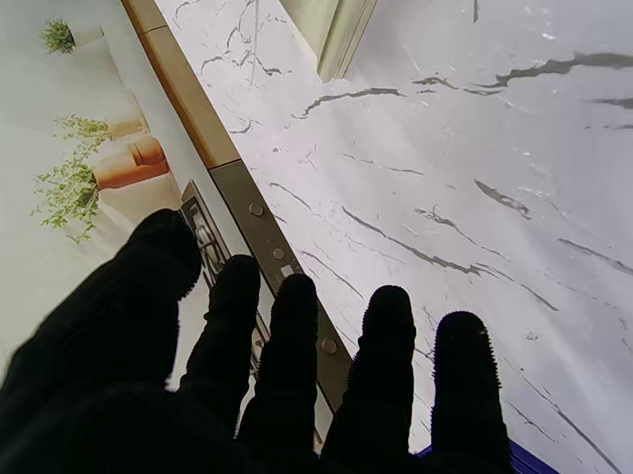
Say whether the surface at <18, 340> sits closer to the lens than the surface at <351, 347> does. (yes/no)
No
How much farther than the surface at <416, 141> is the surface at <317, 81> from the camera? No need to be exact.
2 inches
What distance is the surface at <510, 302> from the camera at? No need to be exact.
7 inches
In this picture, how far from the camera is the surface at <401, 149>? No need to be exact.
8 inches
